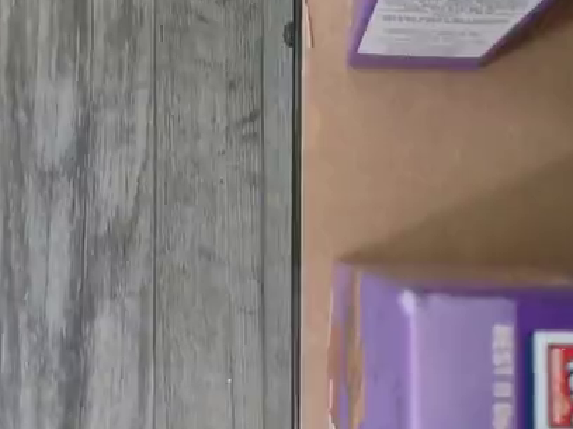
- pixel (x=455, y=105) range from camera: 0.304 meters
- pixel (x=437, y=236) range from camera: 0.303 meters
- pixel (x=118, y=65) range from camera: 0.373 meters
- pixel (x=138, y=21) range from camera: 0.374 meters
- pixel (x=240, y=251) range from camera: 0.372 meters
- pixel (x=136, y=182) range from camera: 0.372 meters
